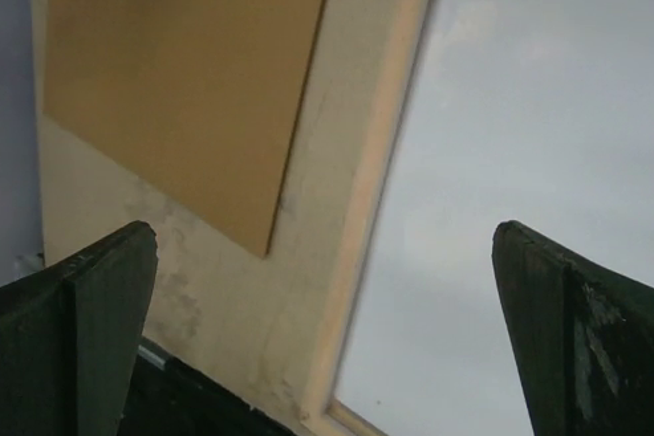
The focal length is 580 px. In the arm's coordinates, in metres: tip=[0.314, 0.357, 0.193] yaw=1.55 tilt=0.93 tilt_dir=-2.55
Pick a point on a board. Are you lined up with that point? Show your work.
Board: at (645, 101)
Going straight down, the gripper lands at: (543, 153)
Offset right in the image ~ 0.044 m
Offset up in the image ~ 0.028 m
Image right, in the arm's axes = (cos(yaw), sin(yaw)) = (cos(1.55), sin(1.55)) = (0.021, 1.000)
Image up, in the arm's axes = (-sin(yaw), cos(yaw)) = (-1.000, 0.021)
Move = offset right * image right + offset up * image up = 0.044 * (0.021, 1.000) + 0.028 * (-1.000, 0.021) = (-0.027, 0.045) m
New position = tip + move = (0.314, 0.357) + (-0.027, 0.045) = (0.287, 0.402) m
Distance to move = sqrt((-0.027)**2 + 0.045**2) = 0.052 m
Lined up (within 0.02 m)? 0.052 >= 0.02, so no
